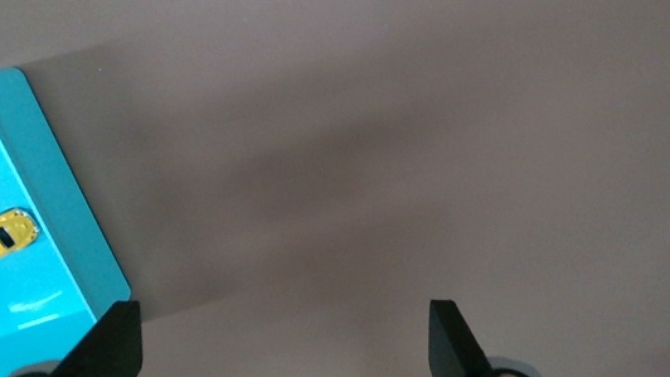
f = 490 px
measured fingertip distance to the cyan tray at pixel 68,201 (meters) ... 0.44
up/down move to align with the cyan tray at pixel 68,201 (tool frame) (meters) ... down: 0.05
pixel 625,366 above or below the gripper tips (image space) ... below
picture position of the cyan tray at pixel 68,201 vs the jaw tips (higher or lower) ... higher
